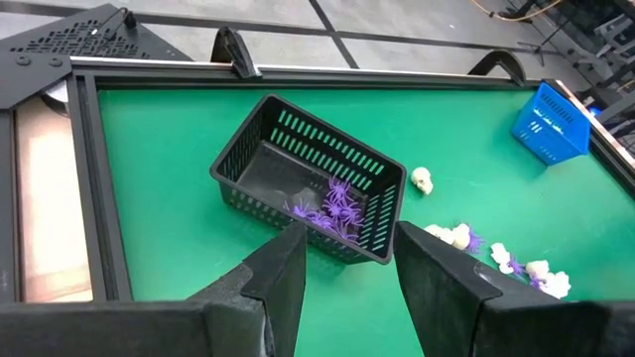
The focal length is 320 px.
- sideways offset of the black slatted plastic bin at (285,153) from fingertips (centimeters; positive means right): -5
- axial distance tip to the black slatted plastic bin at (285,153) (centimeters): 23
